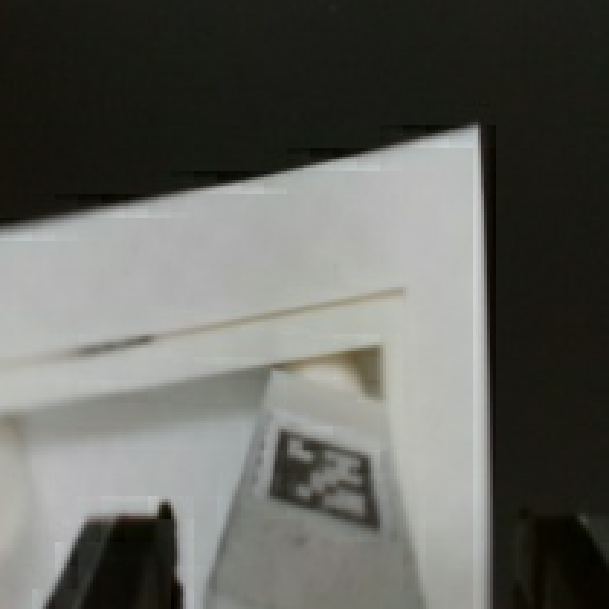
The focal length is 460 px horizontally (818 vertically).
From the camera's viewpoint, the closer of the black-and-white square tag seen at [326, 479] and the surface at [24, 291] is the black-and-white square tag seen at [326, 479].
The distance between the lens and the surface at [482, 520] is 12.4cm.
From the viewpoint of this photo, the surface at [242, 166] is 14.5cm away.
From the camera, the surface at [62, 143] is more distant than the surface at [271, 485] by 6.1cm.
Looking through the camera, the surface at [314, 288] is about 11.9cm away.
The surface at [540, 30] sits 13.6cm from the camera.
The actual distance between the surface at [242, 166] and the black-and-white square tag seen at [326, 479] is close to 7.4cm.
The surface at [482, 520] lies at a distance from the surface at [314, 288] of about 5.8cm.
